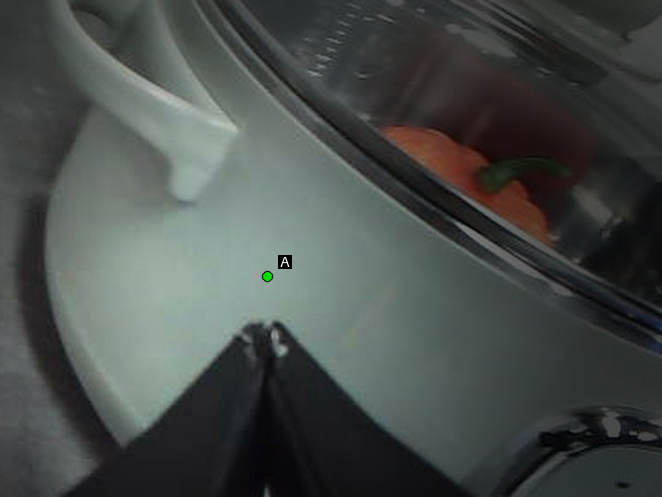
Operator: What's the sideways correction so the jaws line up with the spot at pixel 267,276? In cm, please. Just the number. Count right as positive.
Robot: 0.1
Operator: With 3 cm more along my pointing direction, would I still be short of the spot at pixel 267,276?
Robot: Yep
